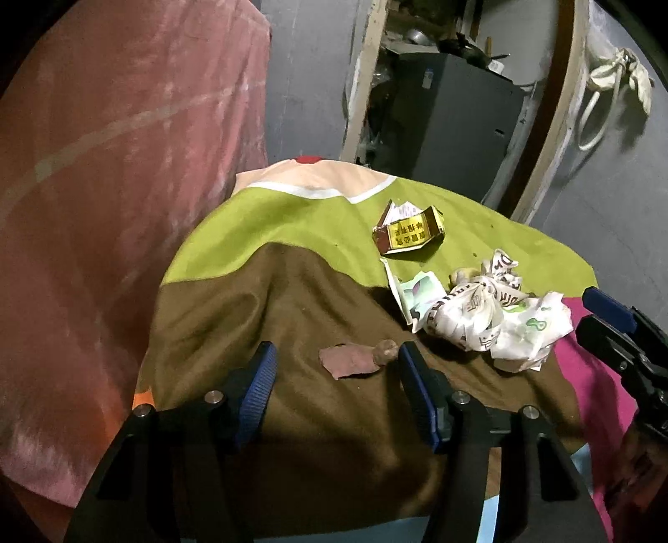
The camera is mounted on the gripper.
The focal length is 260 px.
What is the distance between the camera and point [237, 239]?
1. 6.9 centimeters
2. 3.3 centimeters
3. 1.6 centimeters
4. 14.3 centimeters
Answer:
4
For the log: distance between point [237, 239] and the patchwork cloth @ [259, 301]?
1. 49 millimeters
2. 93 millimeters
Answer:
1
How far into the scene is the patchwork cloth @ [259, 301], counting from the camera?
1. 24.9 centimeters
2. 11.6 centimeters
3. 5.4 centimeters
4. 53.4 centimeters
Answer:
2
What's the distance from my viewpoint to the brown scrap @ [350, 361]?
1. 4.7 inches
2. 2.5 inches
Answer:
1
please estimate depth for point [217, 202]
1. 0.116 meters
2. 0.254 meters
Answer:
2
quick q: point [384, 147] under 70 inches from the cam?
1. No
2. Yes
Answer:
2
